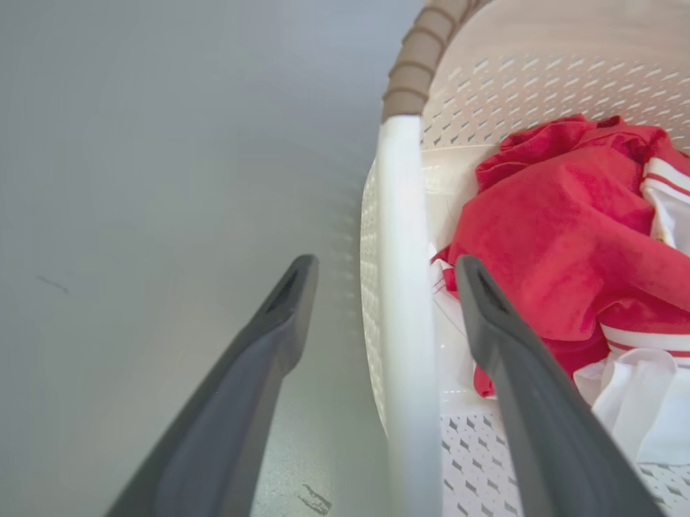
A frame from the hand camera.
Does the point at column 134, row 407 appear deeper in the image than the point at column 560, row 192? (yes/no)
Yes

What distance separates the point at column 161, row 200 from the camera? No need to be exact.
210 mm

how far away is the point at column 509, row 153 from the camera in this shot
No need to be exact.
185 mm

How far into the scene is the point at column 78, row 50, counting from the camera? No need to be exact.
198 mm

The point at column 686, row 288 or the point at column 24, row 414, farther from camera?
The point at column 24, row 414

Distance, the point at column 78, row 50 to the point at column 686, row 288? No need to be exact.
340 mm

